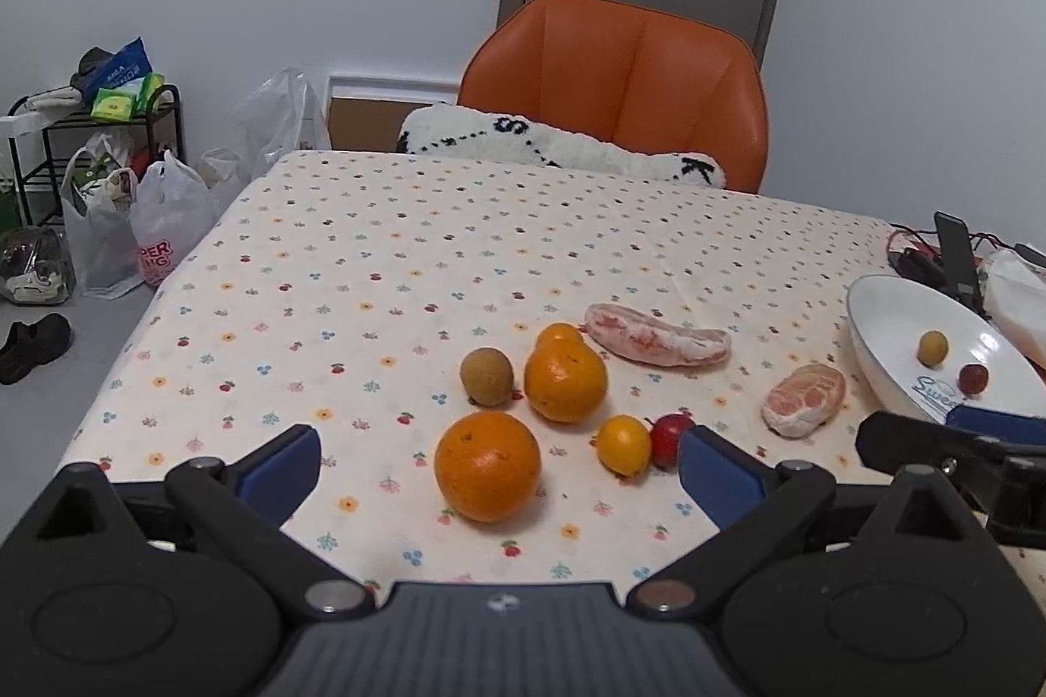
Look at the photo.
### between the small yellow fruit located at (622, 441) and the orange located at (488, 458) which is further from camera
The small yellow fruit

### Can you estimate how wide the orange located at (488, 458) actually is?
About 1.6 inches

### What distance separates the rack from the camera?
About 56.4 inches

